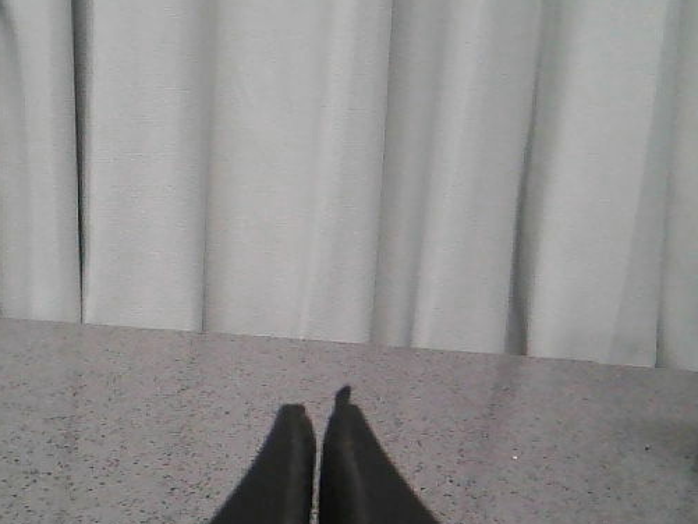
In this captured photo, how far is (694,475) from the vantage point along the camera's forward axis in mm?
479

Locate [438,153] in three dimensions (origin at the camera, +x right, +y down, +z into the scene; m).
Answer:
(0.081, -0.098, 0.629)

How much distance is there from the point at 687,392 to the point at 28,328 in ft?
1.916

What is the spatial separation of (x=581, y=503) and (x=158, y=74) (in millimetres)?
447

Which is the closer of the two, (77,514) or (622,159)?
(77,514)

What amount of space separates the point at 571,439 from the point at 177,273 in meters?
0.352

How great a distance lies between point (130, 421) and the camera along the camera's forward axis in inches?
17.68

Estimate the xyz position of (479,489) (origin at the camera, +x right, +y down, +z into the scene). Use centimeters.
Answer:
(7.9, 13.9, 42.4)

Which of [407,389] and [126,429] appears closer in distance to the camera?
[126,429]

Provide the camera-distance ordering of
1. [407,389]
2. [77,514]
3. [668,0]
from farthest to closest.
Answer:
[668,0], [407,389], [77,514]

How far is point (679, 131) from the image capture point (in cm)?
68.1

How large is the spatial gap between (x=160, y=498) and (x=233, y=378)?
16.7cm

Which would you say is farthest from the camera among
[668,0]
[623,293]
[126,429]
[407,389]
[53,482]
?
[623,293]

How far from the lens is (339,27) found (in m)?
0.567

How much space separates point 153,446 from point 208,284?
0.248 m

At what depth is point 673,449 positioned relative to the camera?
20.24 inches

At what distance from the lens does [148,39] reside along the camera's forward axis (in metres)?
0.557

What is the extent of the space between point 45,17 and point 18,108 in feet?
0.262

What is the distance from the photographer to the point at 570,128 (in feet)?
2.069

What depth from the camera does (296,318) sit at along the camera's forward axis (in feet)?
2.149

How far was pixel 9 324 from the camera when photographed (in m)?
0.589

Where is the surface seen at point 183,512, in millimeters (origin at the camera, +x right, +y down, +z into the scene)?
(-88, 132, 363)
